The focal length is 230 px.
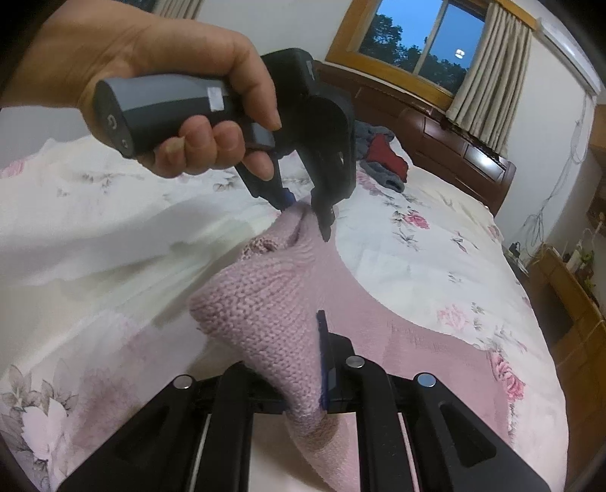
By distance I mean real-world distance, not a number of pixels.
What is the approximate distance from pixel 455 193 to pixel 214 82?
4.799 ft

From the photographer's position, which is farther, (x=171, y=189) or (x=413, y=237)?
(x=413, y=237)

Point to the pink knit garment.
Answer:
[273,303]

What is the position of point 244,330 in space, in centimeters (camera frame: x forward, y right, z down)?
(6.6, -1.8, 2.2)

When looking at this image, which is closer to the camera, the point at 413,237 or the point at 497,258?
the point at 413,237

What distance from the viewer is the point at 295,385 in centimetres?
6.7

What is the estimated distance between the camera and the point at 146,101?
63mm

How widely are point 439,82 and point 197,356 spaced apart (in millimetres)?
2063

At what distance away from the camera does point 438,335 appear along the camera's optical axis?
0.309 metres

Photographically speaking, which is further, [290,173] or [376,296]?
[290,173]

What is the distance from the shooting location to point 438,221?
0.756 metres

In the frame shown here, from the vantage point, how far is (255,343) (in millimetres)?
67

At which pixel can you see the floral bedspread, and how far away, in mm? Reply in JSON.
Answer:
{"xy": [436, 246], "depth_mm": 578}

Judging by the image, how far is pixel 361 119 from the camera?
1.387 meters

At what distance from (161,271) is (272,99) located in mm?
221

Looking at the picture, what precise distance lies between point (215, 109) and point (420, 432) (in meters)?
0.161

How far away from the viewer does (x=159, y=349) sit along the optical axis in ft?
0.562

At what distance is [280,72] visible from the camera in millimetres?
116

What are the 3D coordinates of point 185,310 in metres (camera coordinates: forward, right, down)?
(0.214, -0.122, 0.056)
